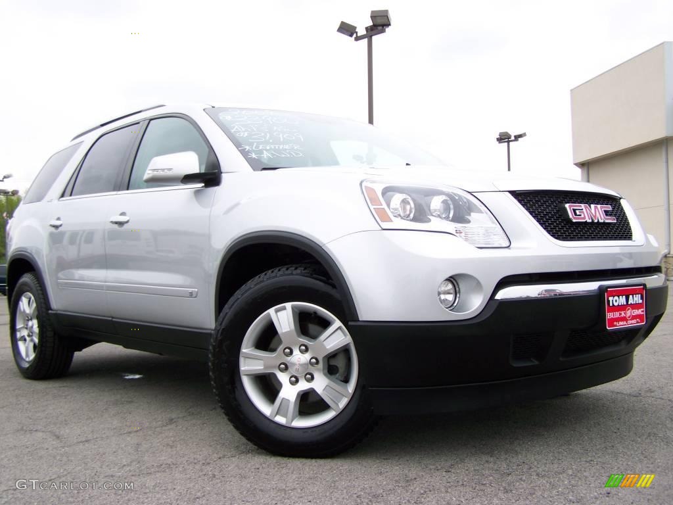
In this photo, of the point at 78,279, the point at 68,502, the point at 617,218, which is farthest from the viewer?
the point at 78,279

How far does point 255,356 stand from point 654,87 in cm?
2335

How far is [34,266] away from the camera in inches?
196

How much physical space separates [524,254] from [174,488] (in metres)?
1.61

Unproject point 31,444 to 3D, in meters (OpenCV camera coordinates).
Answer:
(-1.47, 0.93, 3.21)

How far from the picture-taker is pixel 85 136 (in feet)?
17.0

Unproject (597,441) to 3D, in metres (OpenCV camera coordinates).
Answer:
(1.16, 0.84, 2.95)

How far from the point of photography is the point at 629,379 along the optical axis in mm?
4297

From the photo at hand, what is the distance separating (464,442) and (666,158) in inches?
888

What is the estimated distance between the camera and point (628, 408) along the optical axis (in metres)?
3.53

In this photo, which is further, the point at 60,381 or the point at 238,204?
the point at 60,381

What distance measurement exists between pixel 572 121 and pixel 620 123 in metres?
3.54

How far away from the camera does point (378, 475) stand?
2.58m

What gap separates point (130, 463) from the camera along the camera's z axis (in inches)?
112

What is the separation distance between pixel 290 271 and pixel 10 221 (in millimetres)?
3712

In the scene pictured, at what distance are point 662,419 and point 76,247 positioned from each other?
142 inches

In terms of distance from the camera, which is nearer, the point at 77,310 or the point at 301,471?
the point at 301,471

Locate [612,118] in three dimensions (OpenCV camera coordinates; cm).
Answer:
(1035, -502, 2498)

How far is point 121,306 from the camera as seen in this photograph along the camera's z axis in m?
3.97

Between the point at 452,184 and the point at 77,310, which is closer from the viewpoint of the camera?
the point at 452,184

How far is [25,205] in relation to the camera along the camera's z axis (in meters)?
5.42

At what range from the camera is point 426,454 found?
2.84 m

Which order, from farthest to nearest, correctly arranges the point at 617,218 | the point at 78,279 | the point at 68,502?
the point at 78,279
the point at 617,218
the point at 68,502
